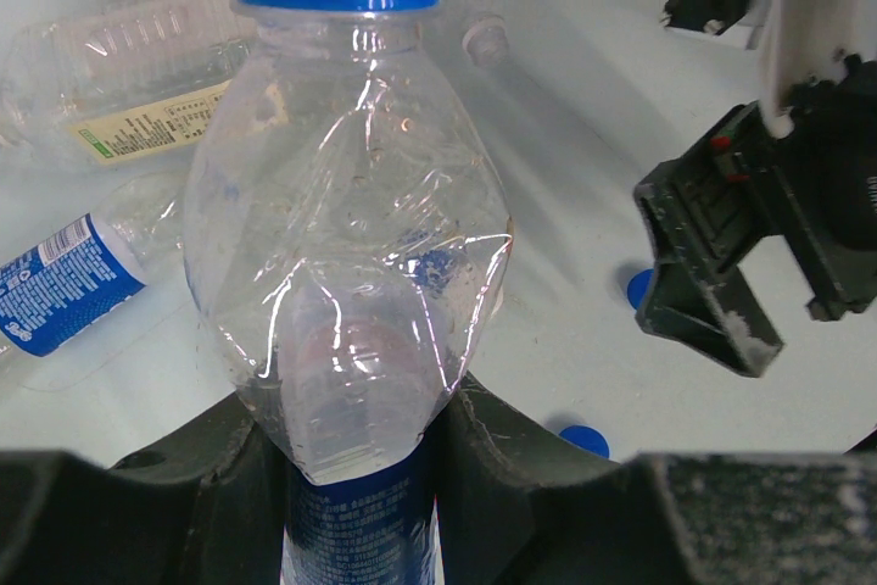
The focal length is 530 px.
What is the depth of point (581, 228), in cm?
36.2
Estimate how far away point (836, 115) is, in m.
0.191
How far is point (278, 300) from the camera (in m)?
0.082
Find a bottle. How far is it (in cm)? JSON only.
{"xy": [43, 297], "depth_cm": 30.5}
